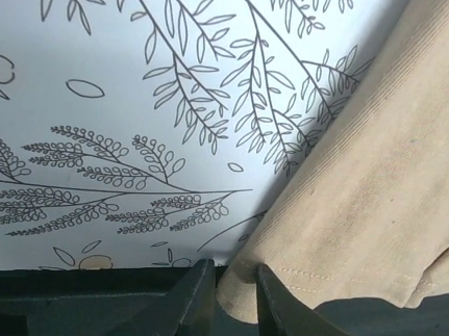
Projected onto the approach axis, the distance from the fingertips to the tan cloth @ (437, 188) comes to 2.7 cm.
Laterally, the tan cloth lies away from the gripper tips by 7.8 cm right.
